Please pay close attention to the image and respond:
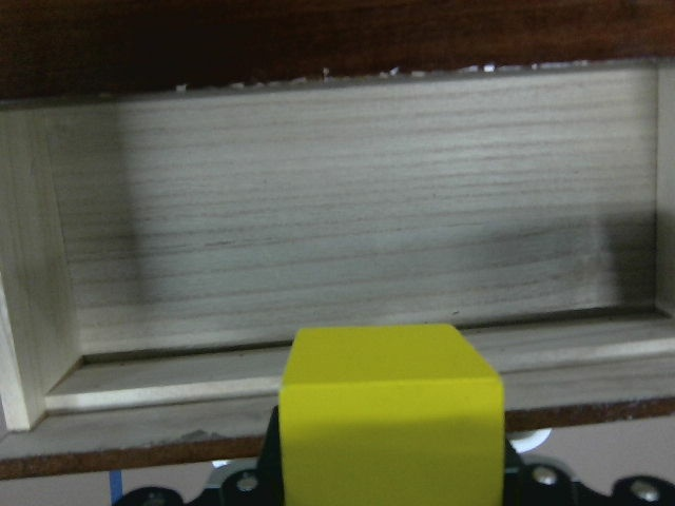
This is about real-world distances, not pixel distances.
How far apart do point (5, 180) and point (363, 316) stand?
173 millimetres

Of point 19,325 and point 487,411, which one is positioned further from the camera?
point 19,325

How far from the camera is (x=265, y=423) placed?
0.651 feet

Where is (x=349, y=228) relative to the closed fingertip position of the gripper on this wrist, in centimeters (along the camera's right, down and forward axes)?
(-0.8, -7.1, 8.8)

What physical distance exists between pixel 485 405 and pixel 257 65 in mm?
118

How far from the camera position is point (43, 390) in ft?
0.712

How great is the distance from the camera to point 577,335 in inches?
9.32

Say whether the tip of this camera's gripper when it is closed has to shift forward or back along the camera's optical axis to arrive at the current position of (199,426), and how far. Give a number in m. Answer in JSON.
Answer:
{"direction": "forward", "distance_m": 0.040}

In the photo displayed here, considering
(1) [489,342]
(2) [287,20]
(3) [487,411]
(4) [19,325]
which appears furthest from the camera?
(1) [489,342]

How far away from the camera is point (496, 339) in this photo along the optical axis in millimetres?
241

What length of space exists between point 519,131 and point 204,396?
0.646ft

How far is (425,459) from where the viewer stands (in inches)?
4.38

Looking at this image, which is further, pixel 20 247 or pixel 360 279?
pixel 360 279

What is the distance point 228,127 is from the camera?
0.240 meters

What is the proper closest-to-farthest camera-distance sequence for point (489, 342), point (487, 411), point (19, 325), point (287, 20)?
point (487, 411), point (287, 20), point (19, 325), point (489, 342)

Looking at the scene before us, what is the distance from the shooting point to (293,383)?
0.365 feet

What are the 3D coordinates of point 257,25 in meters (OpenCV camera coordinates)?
(-0.026, -0.071, 0.151)

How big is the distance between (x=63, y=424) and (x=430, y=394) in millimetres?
175

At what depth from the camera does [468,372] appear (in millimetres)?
115

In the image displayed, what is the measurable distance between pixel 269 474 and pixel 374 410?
30 mm

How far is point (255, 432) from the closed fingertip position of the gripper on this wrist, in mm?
57

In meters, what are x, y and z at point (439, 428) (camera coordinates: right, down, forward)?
(0.022, 0.039, 0.111)

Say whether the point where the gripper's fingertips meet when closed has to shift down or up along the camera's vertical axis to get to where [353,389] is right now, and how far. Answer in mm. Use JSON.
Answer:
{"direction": "up", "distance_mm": 27}

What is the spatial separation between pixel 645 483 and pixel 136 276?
0.740 feet

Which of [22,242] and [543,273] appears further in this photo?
[543,273]

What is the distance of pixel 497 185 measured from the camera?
247 millimetres

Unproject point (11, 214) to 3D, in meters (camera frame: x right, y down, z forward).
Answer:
(-0.139, -0.017, 0.206)
